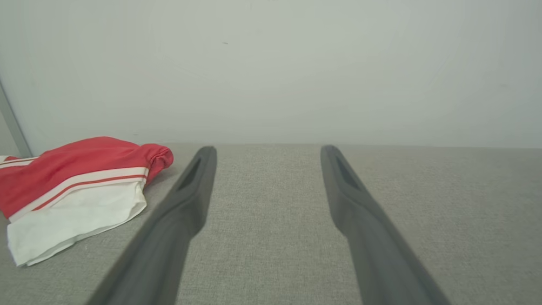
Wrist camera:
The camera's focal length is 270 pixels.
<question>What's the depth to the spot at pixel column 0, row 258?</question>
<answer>27.8 cm</answer>
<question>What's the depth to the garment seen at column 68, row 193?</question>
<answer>32.5 cm</answer>
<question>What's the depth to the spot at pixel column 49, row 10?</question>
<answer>57.4 cm</answer>
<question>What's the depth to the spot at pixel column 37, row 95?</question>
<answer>68.5 cm</answer>
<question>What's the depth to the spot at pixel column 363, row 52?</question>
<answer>57.3 cm</answer>
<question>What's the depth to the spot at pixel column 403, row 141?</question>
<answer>67.1 cm</answer>
